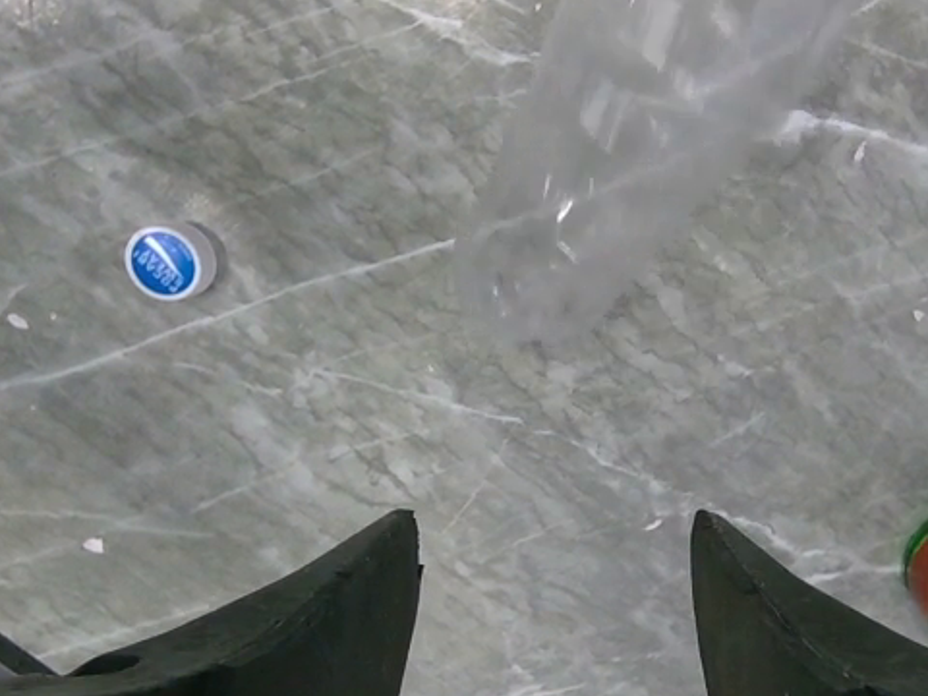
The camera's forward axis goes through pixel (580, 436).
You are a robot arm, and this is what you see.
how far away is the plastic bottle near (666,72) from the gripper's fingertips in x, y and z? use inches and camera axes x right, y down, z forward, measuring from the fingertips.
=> (1.6, -6.3, 5.8)
